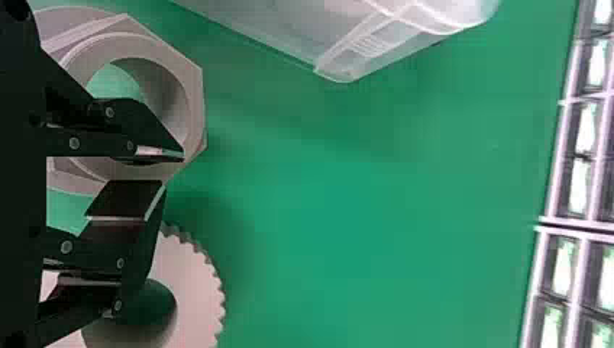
the point at column 280, row 160 depth estimate: 273 mm
Distance (the point at column 532, row 171, the point at column 183, row 31): 430 mm
foreground pick, the point at column 283, row 173 vs the point at column 380, row 47: The point at column 380, row 47
the point at column 272, row 105 distance from viewpoint: 271 mm
the point at column 481, row 196 observed depth: 364 mm
distance camera to the point at column 532, row 171: 398 mm
depth of the point at column 183, row 31: 244 mm
